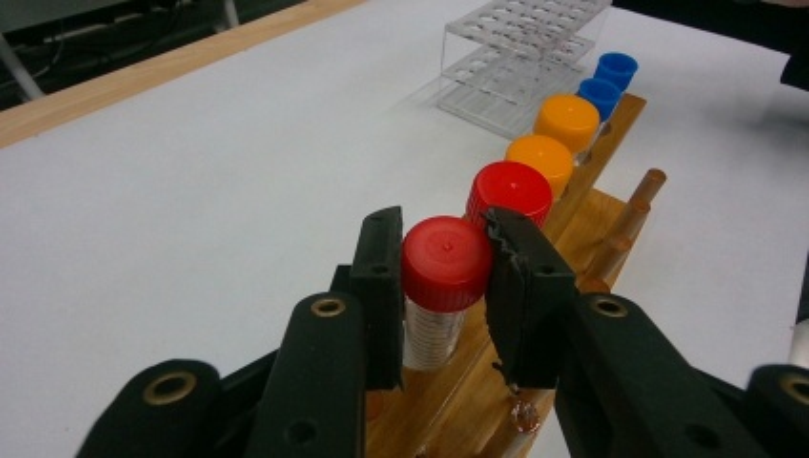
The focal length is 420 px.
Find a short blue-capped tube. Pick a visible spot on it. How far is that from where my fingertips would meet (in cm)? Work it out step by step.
Where the fingertips would meet: pixel (439, 257), depth ≈ 11.4 cm
Short blue-capped tube: pixel (617, 69), depth ≈ 18.1 cm
Forward = object depth - fingertip depth = 18.1 - 11.4 = 6.7 cm
Right of the fingertips ≈ 8.4 cm
Down from the fingertips ≈ -7.8 cm
Total distance = √(forward² + right² + down²) = √(6.7² + 8.4² + (-7.8)²) = 13.3 cm
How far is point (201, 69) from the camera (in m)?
0.402
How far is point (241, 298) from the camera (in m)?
0.236
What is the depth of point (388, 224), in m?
0.093
